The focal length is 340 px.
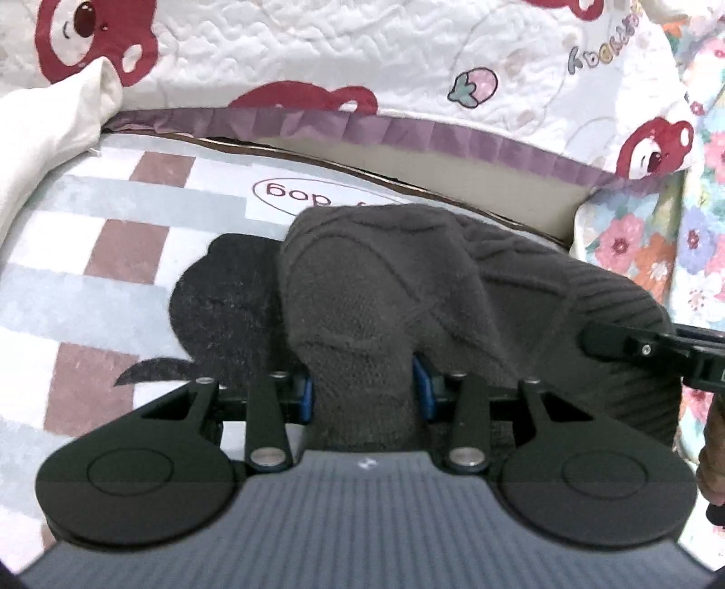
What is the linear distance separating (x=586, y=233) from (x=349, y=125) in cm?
56.7

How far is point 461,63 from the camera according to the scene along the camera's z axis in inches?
14.90

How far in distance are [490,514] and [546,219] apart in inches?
28.39

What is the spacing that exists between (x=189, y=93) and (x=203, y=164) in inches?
4.07

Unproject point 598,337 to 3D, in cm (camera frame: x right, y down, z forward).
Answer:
(11.9, 3.0, 14.0)

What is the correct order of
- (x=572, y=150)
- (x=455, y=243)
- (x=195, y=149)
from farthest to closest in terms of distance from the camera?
(x=572, y=150)
(x=195, y=149)
(x=455, y=243)

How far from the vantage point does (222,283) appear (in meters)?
0.27

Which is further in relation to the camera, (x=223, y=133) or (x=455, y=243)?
(x=223, y=133)

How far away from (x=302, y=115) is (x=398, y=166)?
169 mm

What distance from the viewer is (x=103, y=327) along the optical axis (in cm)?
19.2

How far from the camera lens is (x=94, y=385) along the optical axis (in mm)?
164

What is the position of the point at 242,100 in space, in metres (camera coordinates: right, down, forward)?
(-0.157, -0.227, 0.370)

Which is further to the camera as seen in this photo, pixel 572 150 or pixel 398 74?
pixel 572 150

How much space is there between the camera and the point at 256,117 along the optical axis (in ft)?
1.29

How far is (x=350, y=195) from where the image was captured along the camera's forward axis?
1.433ft

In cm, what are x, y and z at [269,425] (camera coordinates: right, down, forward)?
(-2.2, 3.5, 7.2)

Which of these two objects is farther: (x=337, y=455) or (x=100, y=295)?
(x=100, y=295)

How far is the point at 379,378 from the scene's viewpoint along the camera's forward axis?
12.4cm

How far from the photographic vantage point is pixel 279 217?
351mm

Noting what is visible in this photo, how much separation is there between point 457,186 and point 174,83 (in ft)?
1.52

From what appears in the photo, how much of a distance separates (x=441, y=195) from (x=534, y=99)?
9.09 inches

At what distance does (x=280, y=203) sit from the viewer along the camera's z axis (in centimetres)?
36.7

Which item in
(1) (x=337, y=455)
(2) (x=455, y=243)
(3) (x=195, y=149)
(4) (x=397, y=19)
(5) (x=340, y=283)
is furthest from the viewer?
(3) (x=195, y=149)
